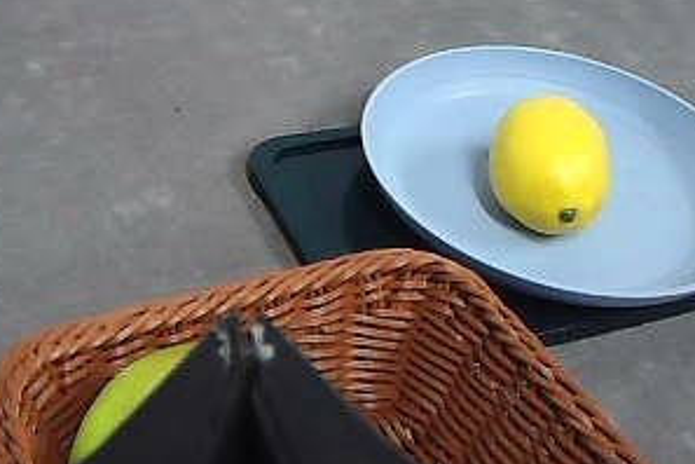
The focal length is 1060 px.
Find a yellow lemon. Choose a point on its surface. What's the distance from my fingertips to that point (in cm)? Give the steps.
Where the fingertips would meet: pixel (253, 393), depth ≈ 12.3 cm
Yellow lemon: pixel (553, 162), depth ≈ 49.8 cm
Forward = object depth - fingertip depth = 49.8 - 12.3 = 37.5 cm
Right of the fingertips ≈ 14.3 cm
Down from the fingertips ≈ -1.8 cm
Straight-line distance = sqrt(forward^2 + right^2 + down^2) = sqrt(37.5^2 + 14.3^2 + (-1.8)^2) = 40.2 cm
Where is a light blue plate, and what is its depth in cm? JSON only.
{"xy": [672, 233], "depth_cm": 54.0}
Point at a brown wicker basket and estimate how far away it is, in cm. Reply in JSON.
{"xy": [462, 373], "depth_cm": 40.8}
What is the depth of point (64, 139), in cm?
56.5
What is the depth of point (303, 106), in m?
0.612
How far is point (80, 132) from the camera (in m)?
0.570
